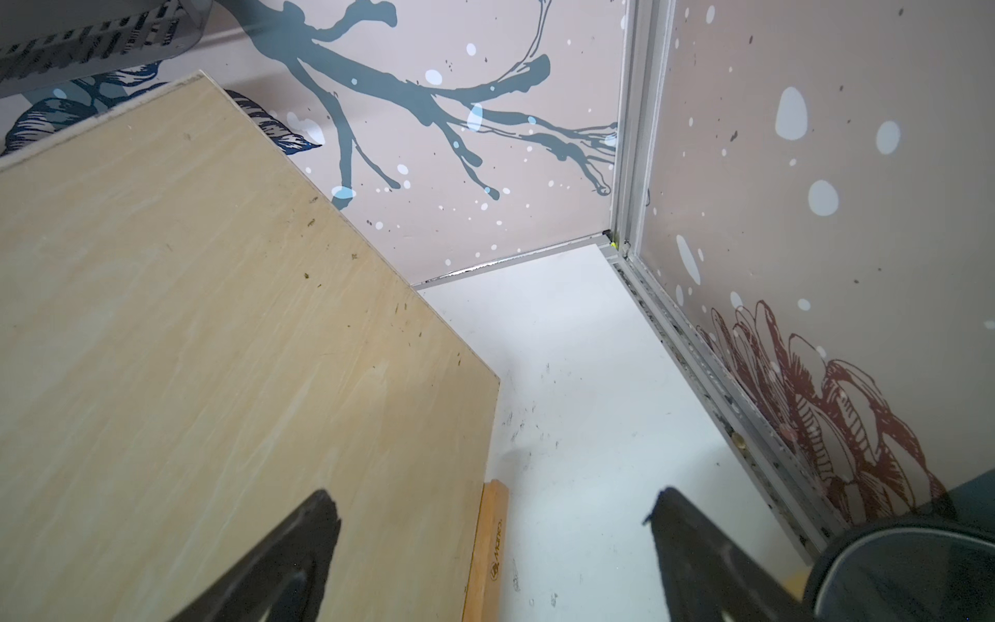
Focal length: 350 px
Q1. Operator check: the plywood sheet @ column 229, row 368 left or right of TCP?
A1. left

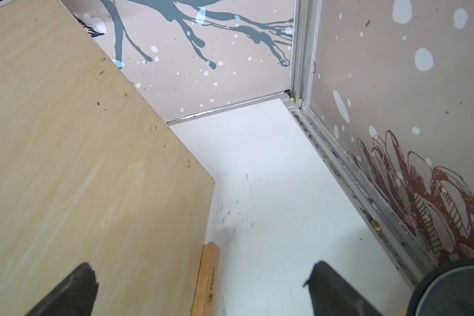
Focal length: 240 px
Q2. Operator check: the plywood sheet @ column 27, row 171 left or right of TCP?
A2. left

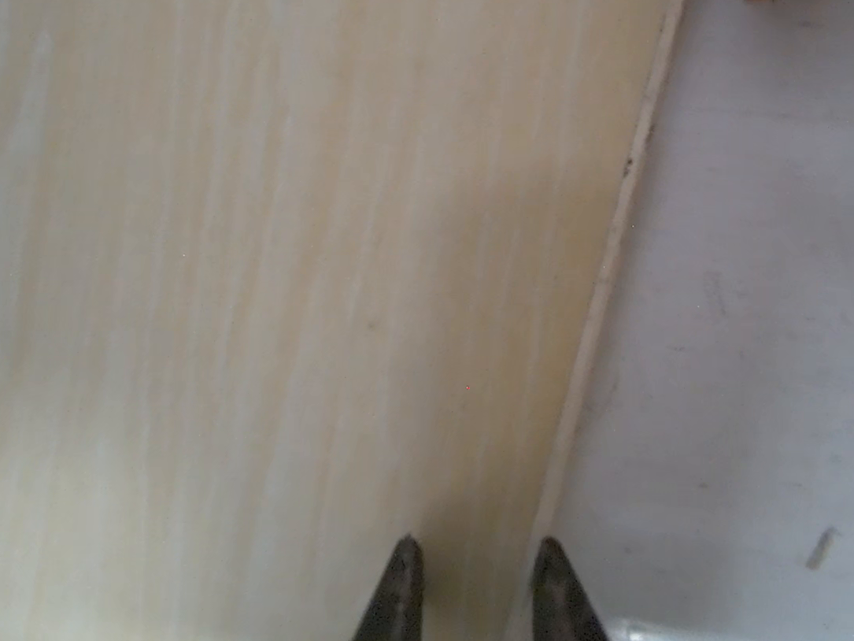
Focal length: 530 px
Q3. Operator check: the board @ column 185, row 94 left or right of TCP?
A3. left

